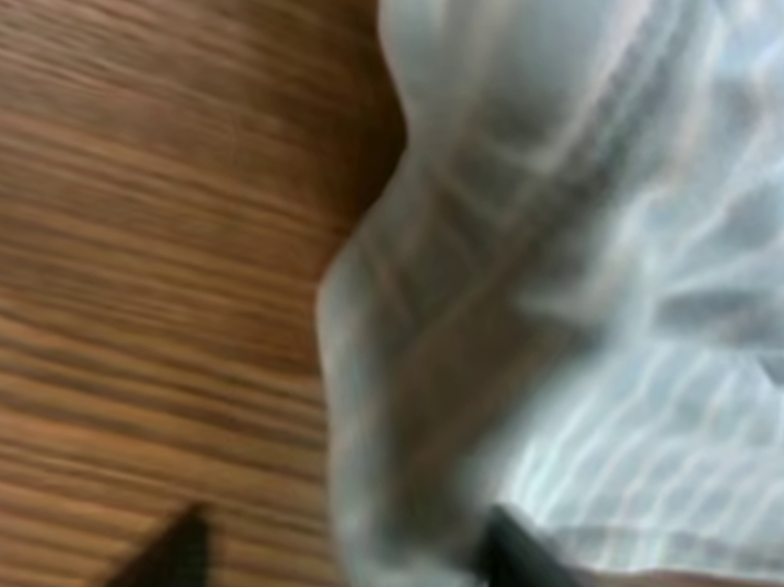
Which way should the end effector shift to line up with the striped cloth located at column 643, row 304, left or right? right
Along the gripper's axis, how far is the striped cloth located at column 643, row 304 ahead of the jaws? 3.2 centimeters
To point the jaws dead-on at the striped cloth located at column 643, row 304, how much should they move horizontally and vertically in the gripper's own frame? 5.4 centimeters right, 2.4 centimeters up
